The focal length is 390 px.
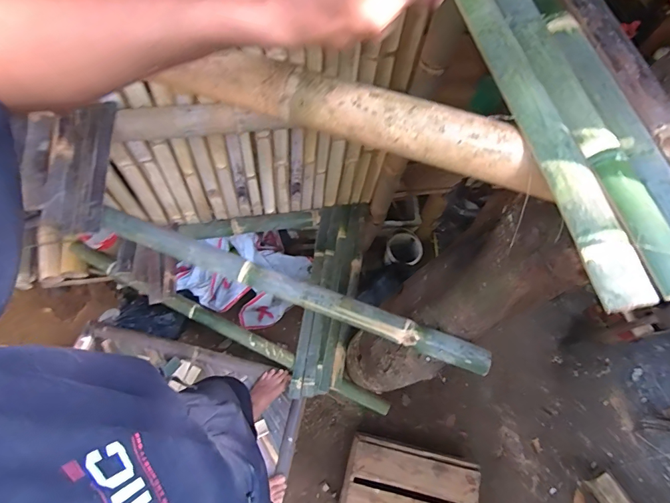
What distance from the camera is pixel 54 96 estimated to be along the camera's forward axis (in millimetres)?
275

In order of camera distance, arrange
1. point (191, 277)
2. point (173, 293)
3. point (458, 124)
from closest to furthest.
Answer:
1. point (458, 124)
2. point (173, 293)
3. point (191, 277)

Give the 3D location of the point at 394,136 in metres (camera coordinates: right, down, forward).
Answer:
(0.059, -0.113, 0.380)

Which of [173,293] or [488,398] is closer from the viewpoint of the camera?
[173,293]

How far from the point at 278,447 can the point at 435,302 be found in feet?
2.74

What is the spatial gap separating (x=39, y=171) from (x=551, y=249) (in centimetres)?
104.8

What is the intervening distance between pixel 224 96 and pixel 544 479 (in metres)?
2.25

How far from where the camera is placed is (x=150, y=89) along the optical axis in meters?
0.94

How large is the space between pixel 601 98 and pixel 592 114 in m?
0.03

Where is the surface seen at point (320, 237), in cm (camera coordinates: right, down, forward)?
(-5.7, -5.7, 152.8)

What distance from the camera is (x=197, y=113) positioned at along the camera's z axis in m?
0.98

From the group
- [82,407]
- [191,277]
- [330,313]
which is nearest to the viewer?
[82,407]

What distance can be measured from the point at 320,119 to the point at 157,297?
1.21m

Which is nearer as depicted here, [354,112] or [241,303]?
[354,112]

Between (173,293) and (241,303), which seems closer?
(173,293)

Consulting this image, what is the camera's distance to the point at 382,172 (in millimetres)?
1370

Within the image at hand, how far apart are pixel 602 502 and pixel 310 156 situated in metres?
2.04

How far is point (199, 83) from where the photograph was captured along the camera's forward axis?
39.3 centimetres

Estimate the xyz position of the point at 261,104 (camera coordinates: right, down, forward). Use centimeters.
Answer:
(-7.4, -14.9, 39.0)

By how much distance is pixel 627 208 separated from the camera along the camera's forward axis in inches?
13.11

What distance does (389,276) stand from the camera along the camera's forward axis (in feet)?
6.19

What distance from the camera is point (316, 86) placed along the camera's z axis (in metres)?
0.38

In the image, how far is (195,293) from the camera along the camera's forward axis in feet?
6.42
